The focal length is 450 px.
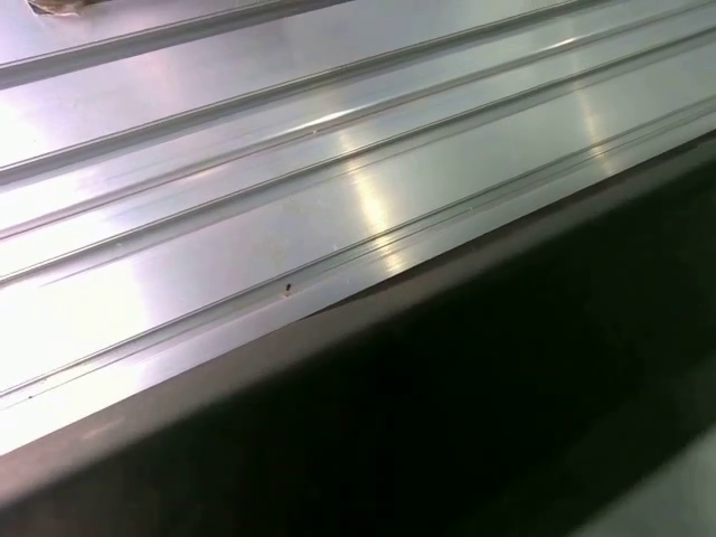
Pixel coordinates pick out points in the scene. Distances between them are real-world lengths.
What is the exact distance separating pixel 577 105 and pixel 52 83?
0.250 m

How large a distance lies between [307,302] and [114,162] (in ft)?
0.318

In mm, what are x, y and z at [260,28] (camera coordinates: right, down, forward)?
(-43, -111, 200)

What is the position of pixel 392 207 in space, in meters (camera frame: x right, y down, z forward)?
(0.017, -0.030, 0.207)

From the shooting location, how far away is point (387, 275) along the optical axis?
0.660 feet

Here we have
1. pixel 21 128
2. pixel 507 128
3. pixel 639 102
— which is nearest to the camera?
pixel 21 128

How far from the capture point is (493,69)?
0.224 metres

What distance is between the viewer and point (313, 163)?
0.197 m

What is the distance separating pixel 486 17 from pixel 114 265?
214 millimetres

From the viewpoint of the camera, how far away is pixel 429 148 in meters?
0.215

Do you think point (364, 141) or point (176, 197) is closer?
point (176, 197)

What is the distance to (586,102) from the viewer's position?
239mm

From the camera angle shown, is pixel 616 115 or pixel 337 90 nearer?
pixel 337 90

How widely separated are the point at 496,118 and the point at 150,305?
184mm

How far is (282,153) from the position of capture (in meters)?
0.194

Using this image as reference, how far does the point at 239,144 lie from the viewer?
0.191 metres

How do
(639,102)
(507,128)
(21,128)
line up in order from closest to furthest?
(21,128) → (507,128) → (639,102)

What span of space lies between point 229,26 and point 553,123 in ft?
0.548

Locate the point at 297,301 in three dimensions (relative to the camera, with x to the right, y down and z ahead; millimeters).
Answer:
(-25, 12, 192)

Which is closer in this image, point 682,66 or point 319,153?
point 319,153

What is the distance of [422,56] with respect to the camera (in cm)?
21.6

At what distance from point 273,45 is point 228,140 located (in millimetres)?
51

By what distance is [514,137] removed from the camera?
0.739ft
